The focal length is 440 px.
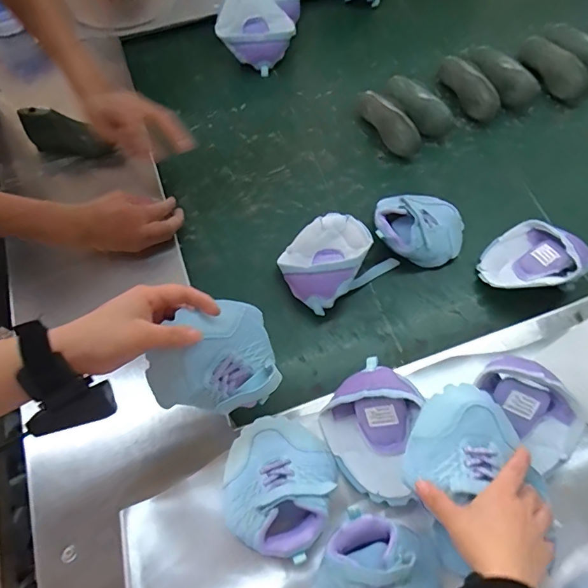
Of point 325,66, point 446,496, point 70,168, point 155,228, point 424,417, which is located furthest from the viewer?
point 325,66

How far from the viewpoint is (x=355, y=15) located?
91.3 centimetres

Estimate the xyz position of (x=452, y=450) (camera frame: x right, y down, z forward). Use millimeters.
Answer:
(161, 159, 451)

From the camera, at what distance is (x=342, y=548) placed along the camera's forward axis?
452 mm

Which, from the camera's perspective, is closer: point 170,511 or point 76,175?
point 170,511

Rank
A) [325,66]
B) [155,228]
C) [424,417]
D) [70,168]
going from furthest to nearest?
[325,66] > [70,168] > [155,228] > [424,417]

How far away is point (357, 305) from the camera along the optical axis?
64.3 centimetres

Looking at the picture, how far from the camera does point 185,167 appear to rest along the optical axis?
75.3 cm

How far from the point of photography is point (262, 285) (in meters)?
0.670

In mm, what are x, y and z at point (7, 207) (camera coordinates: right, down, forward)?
(-362, -109, 562)

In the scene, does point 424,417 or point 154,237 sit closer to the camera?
point 424,417

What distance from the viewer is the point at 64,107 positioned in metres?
0.831

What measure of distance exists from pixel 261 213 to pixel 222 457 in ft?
1.237

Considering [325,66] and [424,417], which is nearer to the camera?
[424,417]

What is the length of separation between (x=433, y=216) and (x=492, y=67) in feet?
1.115

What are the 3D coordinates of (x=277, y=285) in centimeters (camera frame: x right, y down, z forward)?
(-2.4, -1.3, 66.5)

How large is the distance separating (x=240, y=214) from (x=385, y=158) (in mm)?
264

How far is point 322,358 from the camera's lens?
2.019 feet

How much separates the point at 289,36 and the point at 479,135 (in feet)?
1.284

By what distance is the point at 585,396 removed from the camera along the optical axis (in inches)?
21.69

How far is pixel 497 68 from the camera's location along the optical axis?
0.769m

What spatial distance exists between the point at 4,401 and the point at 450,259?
22.31 inches

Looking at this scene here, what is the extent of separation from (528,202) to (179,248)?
0.555m
